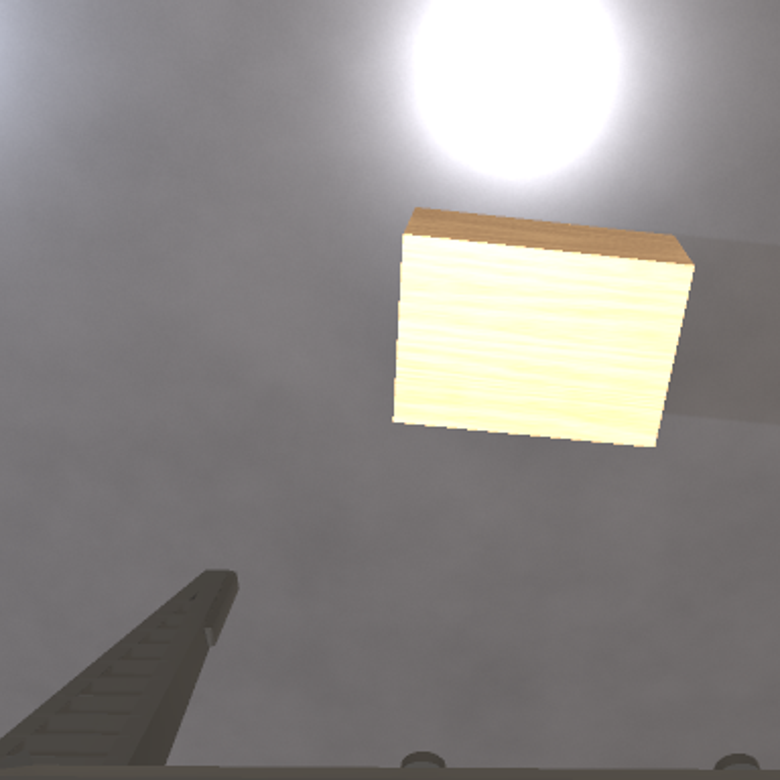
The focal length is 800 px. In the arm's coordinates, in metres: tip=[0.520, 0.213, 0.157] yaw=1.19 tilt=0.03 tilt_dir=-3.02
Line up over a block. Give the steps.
Block: pixel (537, 326)
Spot straight below the gripper: (532, 348)
Gap right in the image ~ 0.001 m
Gap up in the image ~ 0.007 m
Image right, in the arm's axes = (cos(yaw), sin(yaw)) = (cos(1.19), sin(1.19)) = (0.372, 0.928)
Image up, in the arm's axes = (-sin(yaw), cos(yaw)) = (-0.928, 0.372)
Move = gap right * image right + gap up * image up = 0.001 * (0.372, 0.928) + 0.007 * (-0.928, 0.372) = (-0.006, 0.004) m
New position = tip + move = (0.520, 0.213) + (-0.006, 0.004) = (0.514, 0.217) m
Length of the move = sqrt((-0.006)**2 + 0.004**2) = 0.007 m
Lined up already (within 0.02 m)? 0.007 < 0.02, so yes
